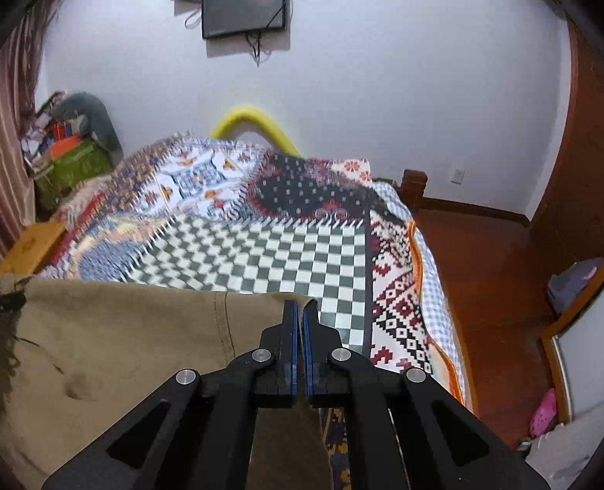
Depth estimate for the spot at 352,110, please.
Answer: Around 1.044 metres.
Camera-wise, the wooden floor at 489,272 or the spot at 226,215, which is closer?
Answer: The spot at 226,215.
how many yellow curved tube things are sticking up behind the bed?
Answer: There is one.
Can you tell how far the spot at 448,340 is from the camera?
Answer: Around 0.281 metres.
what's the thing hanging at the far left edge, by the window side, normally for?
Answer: covering a window
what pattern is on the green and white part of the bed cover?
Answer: checkerboard squares
